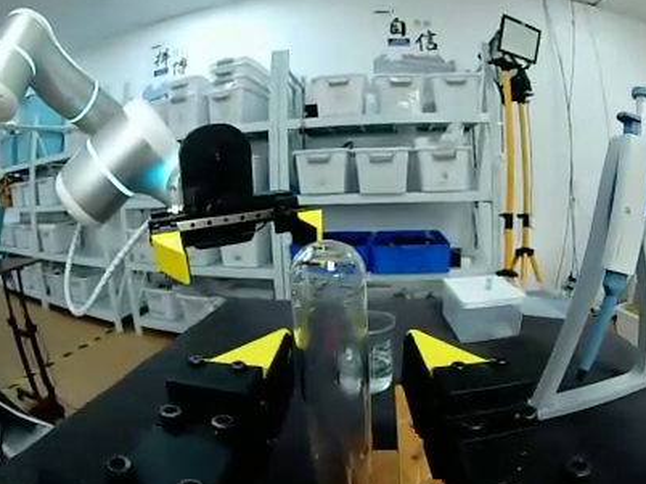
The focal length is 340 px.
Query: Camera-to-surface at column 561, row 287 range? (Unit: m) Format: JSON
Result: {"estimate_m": 2.10}
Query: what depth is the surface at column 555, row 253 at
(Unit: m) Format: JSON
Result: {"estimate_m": 2.08}
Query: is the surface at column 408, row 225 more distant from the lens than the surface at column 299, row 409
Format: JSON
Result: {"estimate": true}
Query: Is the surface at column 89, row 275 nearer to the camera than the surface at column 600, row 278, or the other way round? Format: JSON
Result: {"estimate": "surface at column 600, row 278"}
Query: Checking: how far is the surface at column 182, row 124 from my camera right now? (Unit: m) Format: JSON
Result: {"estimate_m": 1.91}
